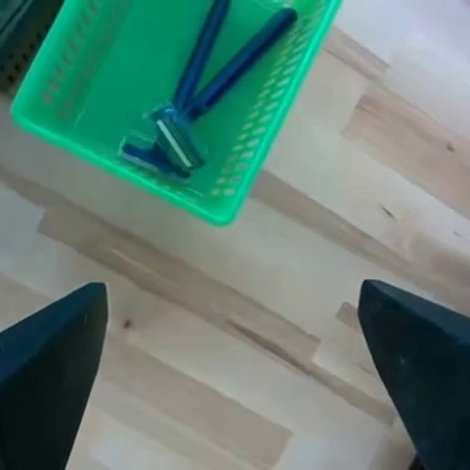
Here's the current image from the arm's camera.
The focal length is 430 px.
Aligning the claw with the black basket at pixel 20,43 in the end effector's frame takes 9.7 centimeters left and 6.9 centimeters up.
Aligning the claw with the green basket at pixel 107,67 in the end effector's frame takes 6.6 centimeters left and 5.9 centimeters up.
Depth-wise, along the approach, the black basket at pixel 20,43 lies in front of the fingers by 12.2 centimeters.
